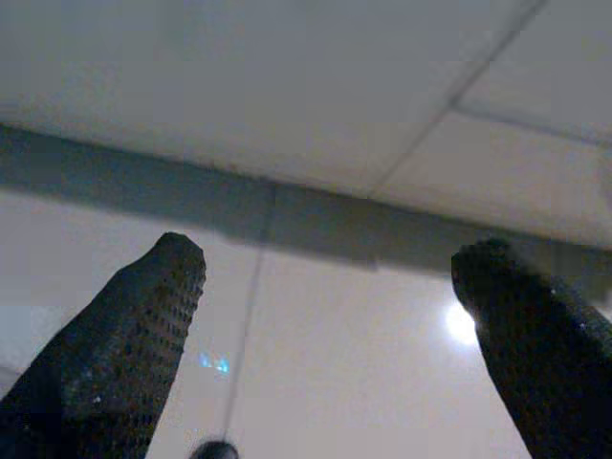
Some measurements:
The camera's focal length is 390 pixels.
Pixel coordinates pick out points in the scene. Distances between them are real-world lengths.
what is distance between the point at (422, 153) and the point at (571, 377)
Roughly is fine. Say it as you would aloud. Five hundred twenty-eight millimetres
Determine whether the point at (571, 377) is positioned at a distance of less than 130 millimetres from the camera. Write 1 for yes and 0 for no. 1
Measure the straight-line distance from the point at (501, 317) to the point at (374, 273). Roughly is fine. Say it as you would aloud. Six hundred thirteen millimetres
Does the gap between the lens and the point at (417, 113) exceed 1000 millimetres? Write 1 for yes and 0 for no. 0
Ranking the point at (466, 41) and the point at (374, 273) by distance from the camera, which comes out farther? The point at (374, 273)
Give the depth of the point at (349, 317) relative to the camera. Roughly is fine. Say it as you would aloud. Six hundred sixty-one millimetres
